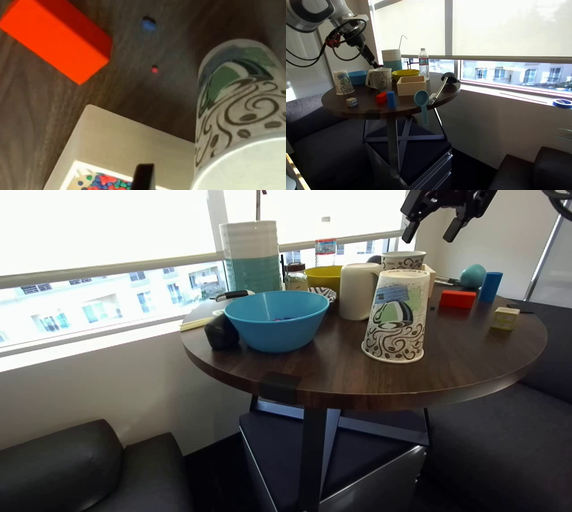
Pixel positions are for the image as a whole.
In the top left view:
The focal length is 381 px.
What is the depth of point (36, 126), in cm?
31.8
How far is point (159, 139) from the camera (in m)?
0.306
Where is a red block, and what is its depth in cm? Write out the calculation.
Position in the image: (55, 31)
Edges: (39, 57), (78, 9)
Size in pixels = sqrt((78 - 39)**2 + (57 - 9)**2) = 62 px
Physical size ~ 3.8 cm
Depth = focal length * physical size / size in pixels = 381 * 3.8 / 62 = 23.4 cm
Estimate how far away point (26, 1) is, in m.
0.208
